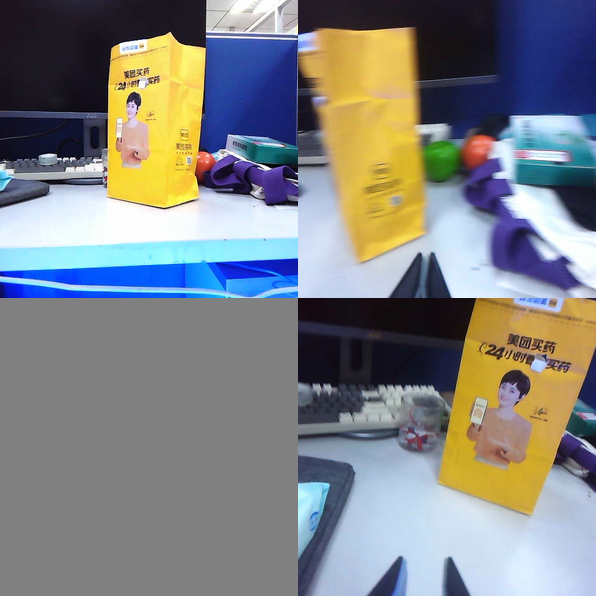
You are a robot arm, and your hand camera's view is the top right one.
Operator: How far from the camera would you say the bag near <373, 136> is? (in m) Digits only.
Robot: 0.33
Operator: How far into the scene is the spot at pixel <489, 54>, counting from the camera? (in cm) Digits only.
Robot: 56
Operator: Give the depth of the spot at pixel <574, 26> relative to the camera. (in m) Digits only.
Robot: 0.60
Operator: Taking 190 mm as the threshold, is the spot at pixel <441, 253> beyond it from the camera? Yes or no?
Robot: yes
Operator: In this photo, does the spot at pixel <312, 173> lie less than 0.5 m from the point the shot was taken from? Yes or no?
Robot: no
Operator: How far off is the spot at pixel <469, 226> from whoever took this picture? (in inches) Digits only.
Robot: 17
